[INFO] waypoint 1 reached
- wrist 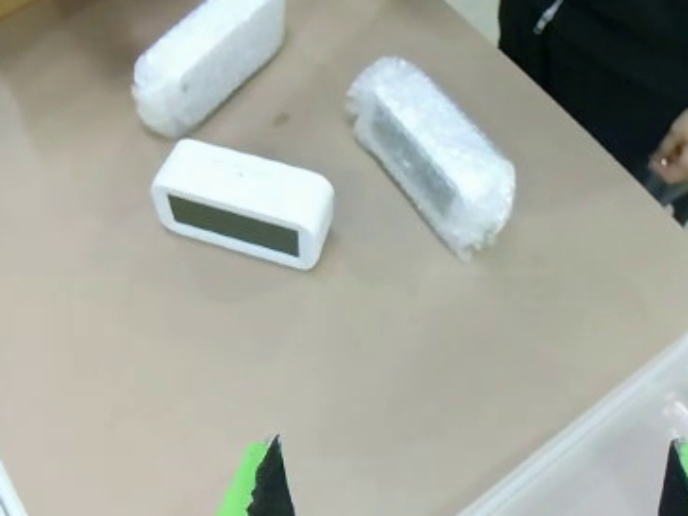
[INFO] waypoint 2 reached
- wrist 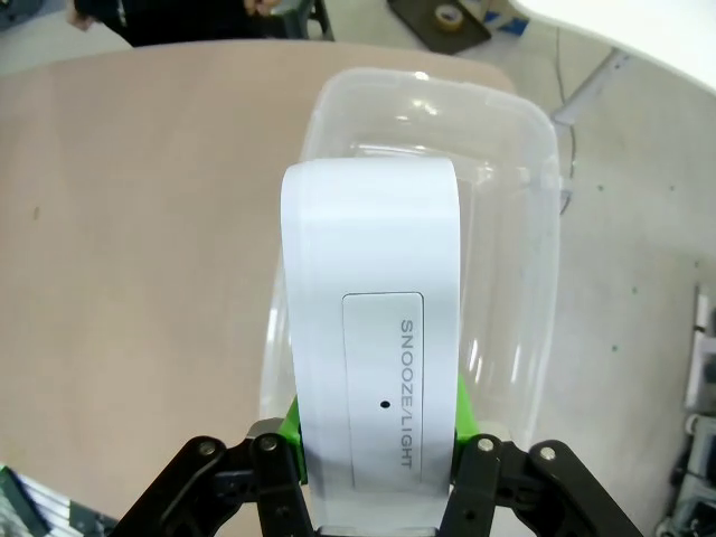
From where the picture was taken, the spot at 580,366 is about 128 centimeters away.
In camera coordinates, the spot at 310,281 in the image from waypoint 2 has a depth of 10 centimeters.
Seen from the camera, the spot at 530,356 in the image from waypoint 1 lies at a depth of 52 centimeters.
